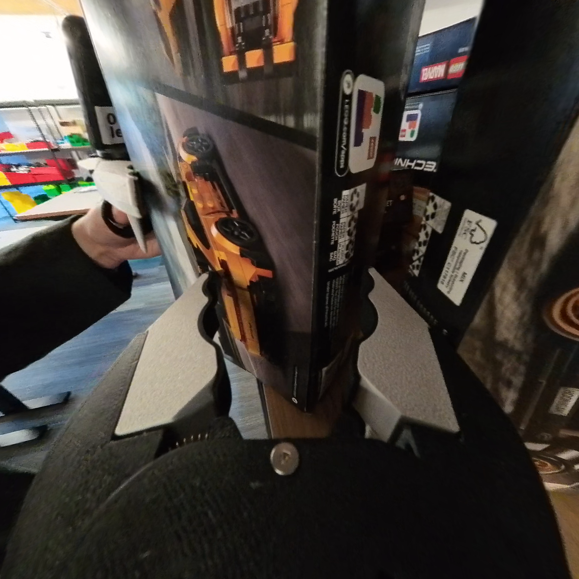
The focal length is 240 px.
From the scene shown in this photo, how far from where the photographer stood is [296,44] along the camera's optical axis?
0.069 metres

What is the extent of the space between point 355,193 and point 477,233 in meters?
0.048

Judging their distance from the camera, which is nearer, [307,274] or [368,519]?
[368,519]

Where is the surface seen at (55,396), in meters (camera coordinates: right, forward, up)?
(-1.427, 1.478, -0.651)

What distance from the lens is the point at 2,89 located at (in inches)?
162.48

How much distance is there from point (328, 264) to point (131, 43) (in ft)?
0.423

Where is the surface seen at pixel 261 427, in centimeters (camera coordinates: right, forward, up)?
(-15.4, 130.9, -74.3)

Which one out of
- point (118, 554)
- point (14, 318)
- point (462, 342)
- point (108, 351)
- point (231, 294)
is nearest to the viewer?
point (118, 554)

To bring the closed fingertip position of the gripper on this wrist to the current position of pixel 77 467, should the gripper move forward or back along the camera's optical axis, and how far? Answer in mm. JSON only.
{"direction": "back", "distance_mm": 101}

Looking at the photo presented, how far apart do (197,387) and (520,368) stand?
104mm

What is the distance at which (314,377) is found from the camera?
14.4cm

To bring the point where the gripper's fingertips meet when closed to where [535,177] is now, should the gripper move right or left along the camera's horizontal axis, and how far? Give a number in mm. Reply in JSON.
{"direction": "right", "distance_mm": 55}

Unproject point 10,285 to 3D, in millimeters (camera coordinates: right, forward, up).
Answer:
(-284, 247, 4)

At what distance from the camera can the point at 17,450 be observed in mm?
1270

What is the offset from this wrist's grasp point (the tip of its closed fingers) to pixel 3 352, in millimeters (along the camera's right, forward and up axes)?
(-303, 106, -80)

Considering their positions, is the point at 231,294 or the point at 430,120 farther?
the point at 430,120

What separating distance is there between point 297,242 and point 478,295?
0.211 feet

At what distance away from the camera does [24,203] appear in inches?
179.04

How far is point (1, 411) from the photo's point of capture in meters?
1.392

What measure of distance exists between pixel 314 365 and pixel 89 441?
0.330 ft

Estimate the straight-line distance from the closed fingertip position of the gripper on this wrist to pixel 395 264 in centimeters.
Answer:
21.6

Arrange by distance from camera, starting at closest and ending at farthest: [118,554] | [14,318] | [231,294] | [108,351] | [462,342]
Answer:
[118,554]
[462,342]
[231,294]
[14,318]
[108,351]

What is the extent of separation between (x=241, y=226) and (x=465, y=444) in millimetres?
110

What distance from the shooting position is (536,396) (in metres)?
0.087

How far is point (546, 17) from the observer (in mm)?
48

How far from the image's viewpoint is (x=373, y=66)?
3.24 inches

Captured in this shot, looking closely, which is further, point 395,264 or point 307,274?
point 395,264
